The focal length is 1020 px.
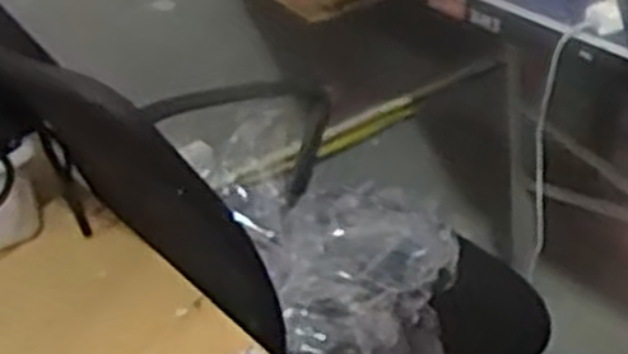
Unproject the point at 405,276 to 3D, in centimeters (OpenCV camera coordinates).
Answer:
(11.3, 12.3, 124.3)

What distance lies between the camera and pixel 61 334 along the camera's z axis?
1.02 meters

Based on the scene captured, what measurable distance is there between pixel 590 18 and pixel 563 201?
299 mm

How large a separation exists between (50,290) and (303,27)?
677mm

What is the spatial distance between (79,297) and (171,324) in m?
0.15

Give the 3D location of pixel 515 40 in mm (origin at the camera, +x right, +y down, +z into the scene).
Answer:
(351, -239, 1767)

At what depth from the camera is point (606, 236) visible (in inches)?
61.42

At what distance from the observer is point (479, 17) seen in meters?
1.56

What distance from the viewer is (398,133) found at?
7.087 ft

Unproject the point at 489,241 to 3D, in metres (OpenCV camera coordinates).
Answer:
(0.399, 0.146, 2.282)

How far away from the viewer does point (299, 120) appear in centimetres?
157.5

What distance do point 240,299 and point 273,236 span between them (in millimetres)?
333

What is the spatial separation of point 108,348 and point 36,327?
101 millimetres

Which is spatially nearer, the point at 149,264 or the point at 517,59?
the point at 149,264

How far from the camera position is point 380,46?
176.1 cm

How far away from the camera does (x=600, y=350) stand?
6.548 ft

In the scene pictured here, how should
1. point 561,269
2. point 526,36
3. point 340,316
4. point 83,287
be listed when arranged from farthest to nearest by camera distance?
point 526,36
point 561,269
point 340,316
point 83,287

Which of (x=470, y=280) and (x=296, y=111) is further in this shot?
(x=296, y=111)

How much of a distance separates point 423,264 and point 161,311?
38.4 cm

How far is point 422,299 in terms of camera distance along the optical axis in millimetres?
1242

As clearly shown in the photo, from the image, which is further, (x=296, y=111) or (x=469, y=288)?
(x=296, y=111)

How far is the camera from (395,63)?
1.82 metres

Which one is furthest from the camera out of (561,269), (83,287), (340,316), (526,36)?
(526,36)
